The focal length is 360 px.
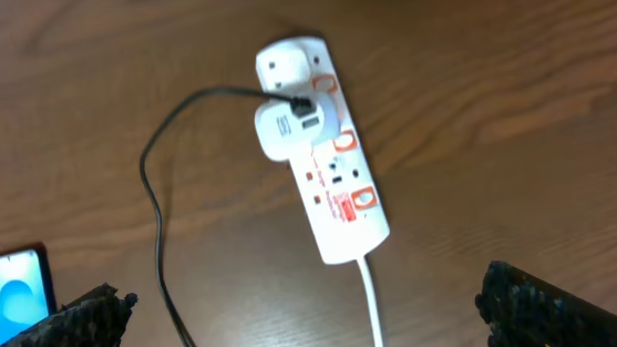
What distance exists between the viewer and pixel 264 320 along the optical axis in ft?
1.144

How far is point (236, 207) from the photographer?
354 millimetres

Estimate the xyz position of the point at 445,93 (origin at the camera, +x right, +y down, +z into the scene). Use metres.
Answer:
(0.127, -0.074, 0.342)

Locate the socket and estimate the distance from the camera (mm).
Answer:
[341,181], 321 mm

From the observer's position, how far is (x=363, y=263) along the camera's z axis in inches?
12.98

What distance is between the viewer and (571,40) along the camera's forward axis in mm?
335

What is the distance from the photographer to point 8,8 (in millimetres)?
381

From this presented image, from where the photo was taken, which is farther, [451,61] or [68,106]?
[68,106]

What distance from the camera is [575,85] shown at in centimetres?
33.4

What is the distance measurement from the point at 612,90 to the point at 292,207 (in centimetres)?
30.2

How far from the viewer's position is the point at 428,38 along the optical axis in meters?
0.345

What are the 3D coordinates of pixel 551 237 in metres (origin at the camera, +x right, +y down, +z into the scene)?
(0.216, 0.057, 0.331)

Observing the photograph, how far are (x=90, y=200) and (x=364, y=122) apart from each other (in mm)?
297

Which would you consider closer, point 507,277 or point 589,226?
point 507,277

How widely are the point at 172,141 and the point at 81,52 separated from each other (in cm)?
14.5

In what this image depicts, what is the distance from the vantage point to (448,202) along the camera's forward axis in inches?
13.35

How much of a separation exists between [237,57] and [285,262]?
0.209 meters

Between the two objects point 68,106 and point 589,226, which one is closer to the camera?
point 589,226
